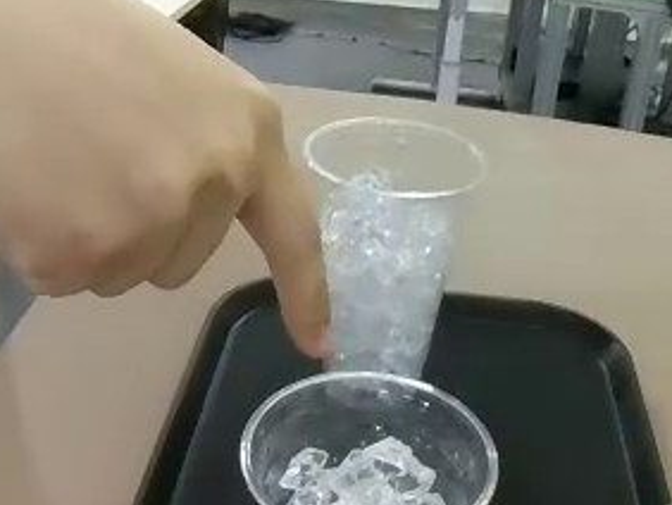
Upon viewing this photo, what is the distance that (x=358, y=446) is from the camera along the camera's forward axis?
1.121 ft

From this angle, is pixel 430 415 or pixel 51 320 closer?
pixel 430 415

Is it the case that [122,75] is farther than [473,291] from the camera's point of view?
No

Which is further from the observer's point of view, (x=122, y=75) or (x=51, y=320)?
(x=51, y=320)

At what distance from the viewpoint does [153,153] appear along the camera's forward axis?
0.223m

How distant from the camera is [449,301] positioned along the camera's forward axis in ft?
1.854

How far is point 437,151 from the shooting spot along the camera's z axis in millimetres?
449

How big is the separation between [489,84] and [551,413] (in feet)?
10.169

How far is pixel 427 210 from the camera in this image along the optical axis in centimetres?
40.3

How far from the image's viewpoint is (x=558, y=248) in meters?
0.653

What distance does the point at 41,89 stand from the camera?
0.701 feet

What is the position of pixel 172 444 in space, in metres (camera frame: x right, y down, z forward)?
(-0.086, 0.098, 0.433)

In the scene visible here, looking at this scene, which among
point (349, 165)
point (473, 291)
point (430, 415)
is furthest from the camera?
point (473, 291)

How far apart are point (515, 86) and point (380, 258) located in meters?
2.833

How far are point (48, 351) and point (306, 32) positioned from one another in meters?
3.955

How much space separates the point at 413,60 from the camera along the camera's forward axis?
3.996 metres

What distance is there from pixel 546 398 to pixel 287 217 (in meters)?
0.290

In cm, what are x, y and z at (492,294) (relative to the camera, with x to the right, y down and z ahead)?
(10.9, 2.9, 59.3)

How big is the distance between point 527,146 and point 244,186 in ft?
2.060

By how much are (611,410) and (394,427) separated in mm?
207

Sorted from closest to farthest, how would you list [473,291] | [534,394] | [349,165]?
1. [349,165]
2. [534,394]
3. [473,291]

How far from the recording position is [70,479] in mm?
419

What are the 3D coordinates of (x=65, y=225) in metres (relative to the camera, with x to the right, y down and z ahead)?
(-0.071, -0.008, 0.218)
